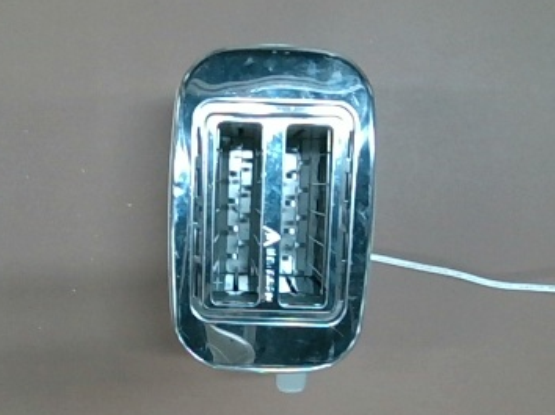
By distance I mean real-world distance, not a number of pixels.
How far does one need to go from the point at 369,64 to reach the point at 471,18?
0.372ft

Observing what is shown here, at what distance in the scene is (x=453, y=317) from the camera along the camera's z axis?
2.170 feet

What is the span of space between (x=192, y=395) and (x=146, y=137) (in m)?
0.283

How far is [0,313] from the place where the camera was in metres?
0.626

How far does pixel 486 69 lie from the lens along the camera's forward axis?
655 mm

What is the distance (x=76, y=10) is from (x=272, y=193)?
320 millimetres

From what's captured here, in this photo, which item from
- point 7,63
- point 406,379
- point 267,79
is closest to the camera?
point 267,79

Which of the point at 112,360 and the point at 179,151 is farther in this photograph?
the point at 112,360

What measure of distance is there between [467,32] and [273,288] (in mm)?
363

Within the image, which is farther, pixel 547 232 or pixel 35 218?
pixel 547 232

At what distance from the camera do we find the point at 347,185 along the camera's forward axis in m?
0.471

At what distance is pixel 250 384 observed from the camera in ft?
2.130

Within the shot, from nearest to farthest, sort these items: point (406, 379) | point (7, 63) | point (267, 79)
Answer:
1. point (267, 79)
2. point (7, 63)
3. point (406, 379)

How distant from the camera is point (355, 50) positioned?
645 mm

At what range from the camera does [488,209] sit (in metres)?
0.660

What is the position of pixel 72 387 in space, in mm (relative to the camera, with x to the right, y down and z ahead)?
(-224, 197, 635)

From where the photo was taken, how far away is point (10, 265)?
24.61 inches

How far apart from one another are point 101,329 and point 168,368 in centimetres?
8.5

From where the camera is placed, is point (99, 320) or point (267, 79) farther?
point (99, 320)

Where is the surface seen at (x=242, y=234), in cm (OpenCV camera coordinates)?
(-3.2, 2.4, 53.1)

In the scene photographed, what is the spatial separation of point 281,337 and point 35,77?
379 mm

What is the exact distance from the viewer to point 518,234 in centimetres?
66.3

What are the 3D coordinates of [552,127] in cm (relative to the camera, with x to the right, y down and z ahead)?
(28.5, -8.2, 66.2)
